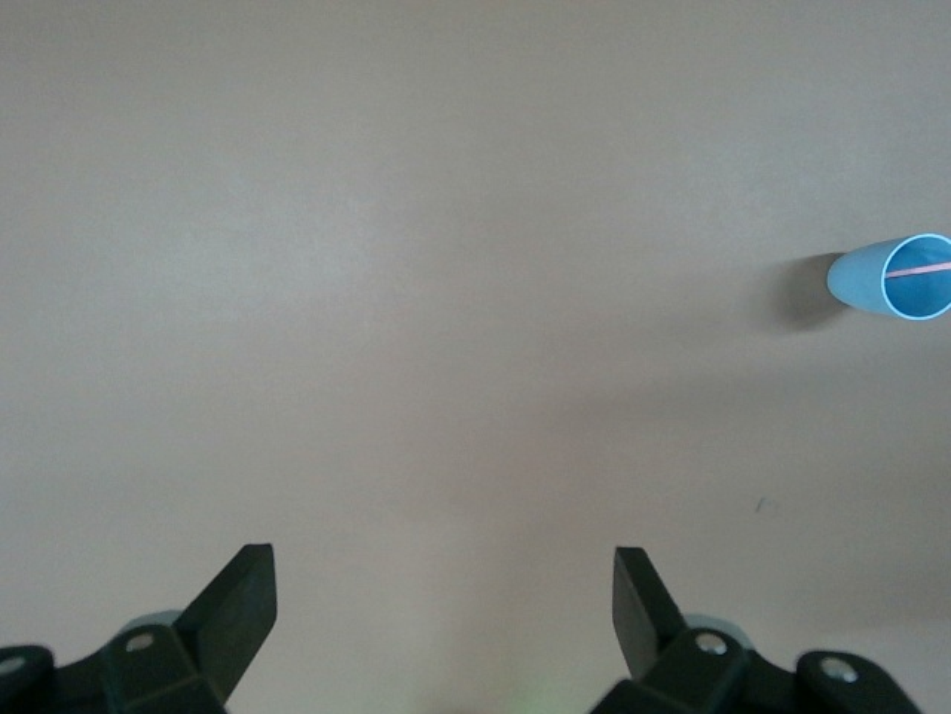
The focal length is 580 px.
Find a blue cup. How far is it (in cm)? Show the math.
Pixel: (916, 296)
Edge pixels: (889, 241), (889, 314)
Apparent span = 314 - 241 = 73 px
Physical span ~ 6.8 cm
Distance = focal length * physical span / apparent span = 580 * 6.8 / 73 = 54.0 cm
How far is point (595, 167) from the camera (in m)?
0.605
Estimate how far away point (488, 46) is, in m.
0.586
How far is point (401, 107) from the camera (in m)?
0.595
